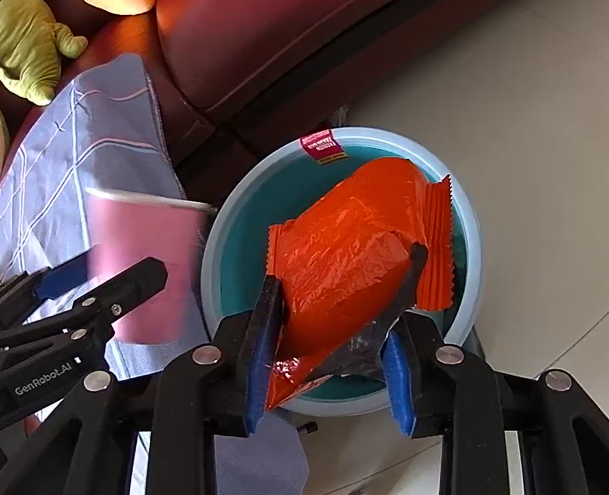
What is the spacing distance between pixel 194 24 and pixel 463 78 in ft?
1.947

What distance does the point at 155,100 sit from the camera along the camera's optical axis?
0.496 meters

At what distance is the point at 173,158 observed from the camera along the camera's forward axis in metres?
0.574

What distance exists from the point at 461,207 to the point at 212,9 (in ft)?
1.701

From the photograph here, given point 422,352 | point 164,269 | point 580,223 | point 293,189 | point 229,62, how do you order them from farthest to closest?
point 580,223 > point 229,62 > point 293,189 > point 164,269 > point 422,352

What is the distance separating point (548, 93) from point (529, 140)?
0.137m

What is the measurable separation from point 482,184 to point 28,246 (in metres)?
0.783

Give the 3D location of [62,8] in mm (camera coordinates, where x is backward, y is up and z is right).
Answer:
(-647, 587, -655)

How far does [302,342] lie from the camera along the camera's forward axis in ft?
0.339

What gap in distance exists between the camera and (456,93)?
0.717 meters

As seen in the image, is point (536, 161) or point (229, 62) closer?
point (229, 62)

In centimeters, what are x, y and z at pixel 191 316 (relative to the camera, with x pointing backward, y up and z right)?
(-29.2, -5.9, -9.3)

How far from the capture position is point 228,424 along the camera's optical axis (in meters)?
0.069

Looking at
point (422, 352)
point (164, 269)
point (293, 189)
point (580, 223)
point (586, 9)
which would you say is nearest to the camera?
point (422, 352)

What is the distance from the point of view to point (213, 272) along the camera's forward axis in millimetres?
320

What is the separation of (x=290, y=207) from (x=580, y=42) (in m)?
0.848

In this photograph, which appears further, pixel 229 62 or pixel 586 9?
pixel 586 9

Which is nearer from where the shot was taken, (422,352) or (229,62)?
(422,352)

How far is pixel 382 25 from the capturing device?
0.544 meters

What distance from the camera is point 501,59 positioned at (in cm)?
68.4

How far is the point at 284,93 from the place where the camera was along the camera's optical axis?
0.601 m

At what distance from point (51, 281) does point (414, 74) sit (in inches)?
32.92

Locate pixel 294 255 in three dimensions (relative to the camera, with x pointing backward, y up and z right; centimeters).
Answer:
(-11.7, -0.3, -0.3)
